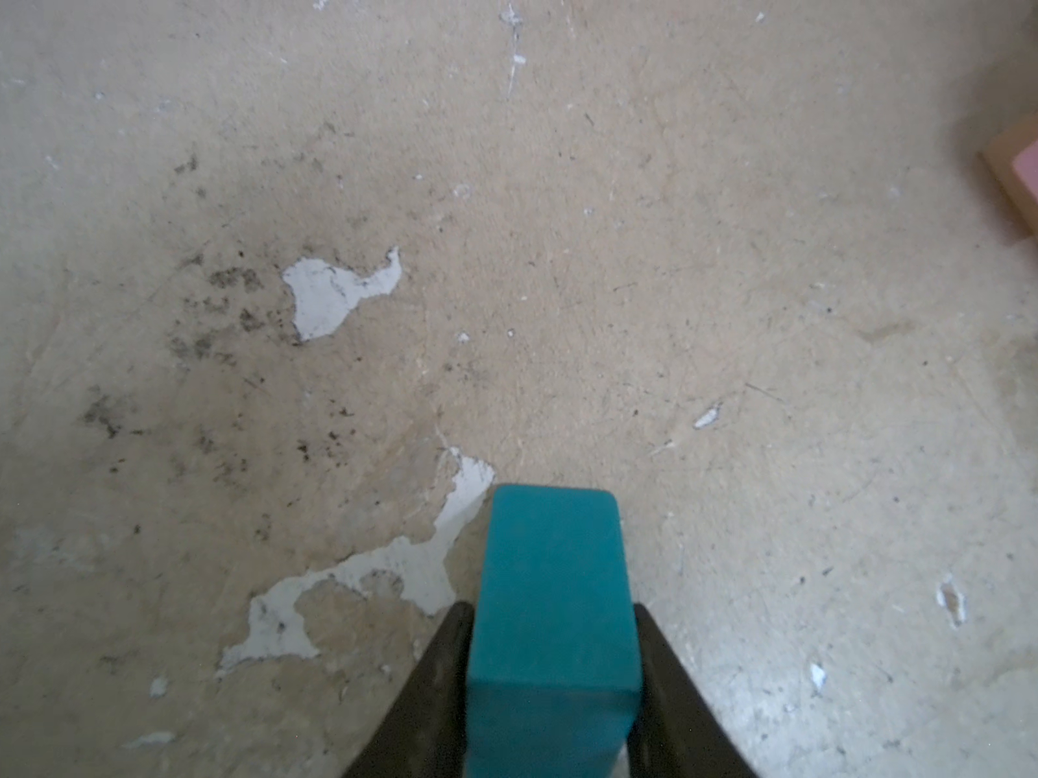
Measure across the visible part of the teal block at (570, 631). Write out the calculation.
True size ≈ 3.0 cm
Edges: (473, 631), (636, 631)
Apparent size = 636 - 473 = 163 px
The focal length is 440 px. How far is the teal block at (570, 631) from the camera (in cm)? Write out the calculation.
Depth = focal length · true size / apparent size = 440 · 3.0 / 163 = 8.1 cm
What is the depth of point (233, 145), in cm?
12.1
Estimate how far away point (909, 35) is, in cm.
14.0
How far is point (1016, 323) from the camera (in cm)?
12.1
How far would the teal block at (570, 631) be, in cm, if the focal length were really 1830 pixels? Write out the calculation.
Depth = focal length · true size / apparent size = 1830 · 3.0 / 163 = 33.7 cm
